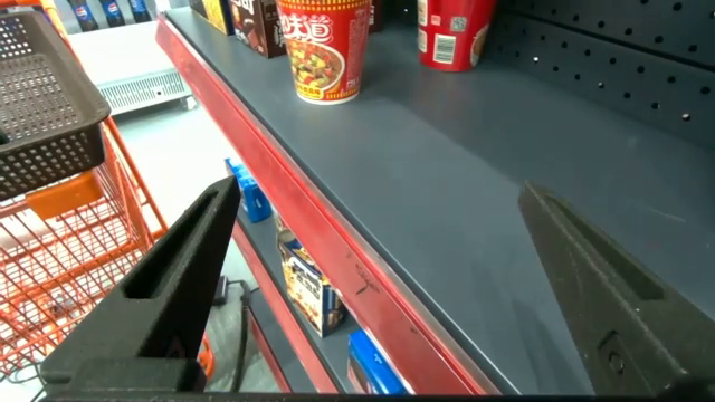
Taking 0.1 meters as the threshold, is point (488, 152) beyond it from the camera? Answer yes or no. Yes.
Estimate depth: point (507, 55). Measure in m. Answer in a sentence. The camera sees point (507, 55) at a depth of 0.445 meters.
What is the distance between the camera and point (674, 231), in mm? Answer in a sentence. In this image, the depth of point (674, 231) is roughly 250 millimeters.
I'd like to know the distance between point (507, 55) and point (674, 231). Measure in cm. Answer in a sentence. As the crow flies, point (507, 55) to point (674, 231) is 28.0 centimeters.
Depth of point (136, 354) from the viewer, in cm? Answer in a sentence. The depth of point (136, 354) is 6.4 centimeters.
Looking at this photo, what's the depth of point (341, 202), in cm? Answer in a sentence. From the viewpoint of this photo, point (341, 202) is 27.8 centimeters away.
